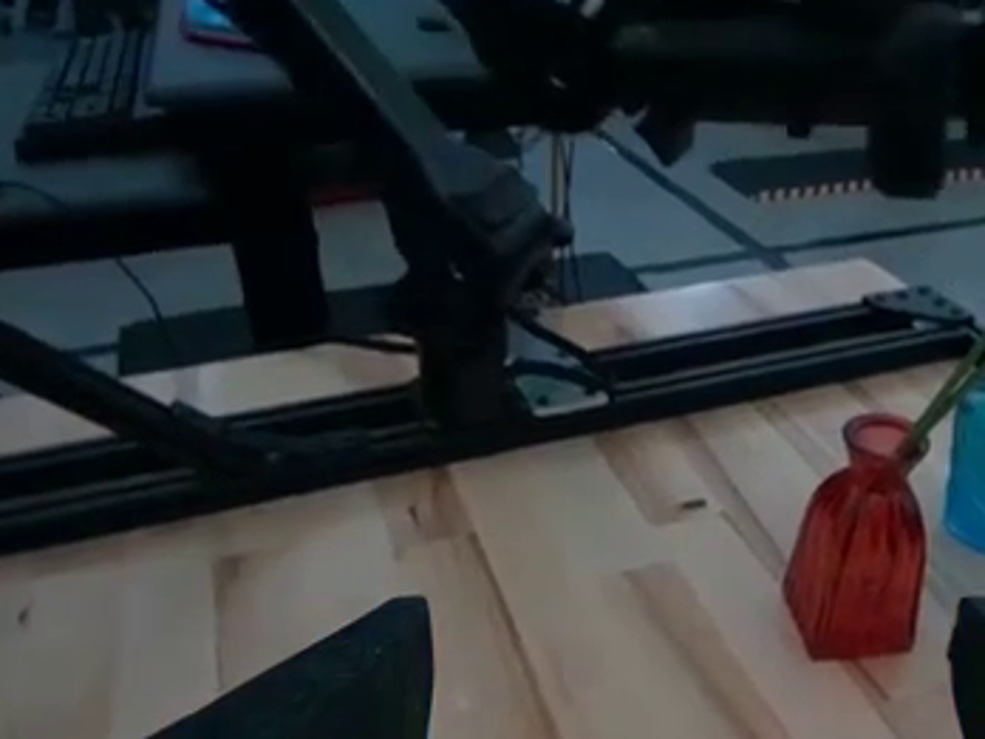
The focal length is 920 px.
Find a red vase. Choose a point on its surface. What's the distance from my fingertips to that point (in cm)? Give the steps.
Where the fingertips would meet: pixel (703, 633), depth ≈ 10.9 cm
Red vase: pixel (859, 556), depth ≈ 41.0 cm
Forward = object depth - fingertip depth = 41.0 - 10.9 = 30.1 cm
Right of the fingertips ≈ 9.8 cm
Down from the fingertips ≈ 1.7 cm
Straight-line distance = √(forward² + right² + down²) = √(30.1² + 9.8² + 1.7²) = 31.7 cm
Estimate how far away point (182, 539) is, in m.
0.497
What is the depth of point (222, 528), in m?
0.507
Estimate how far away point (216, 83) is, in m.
0.751
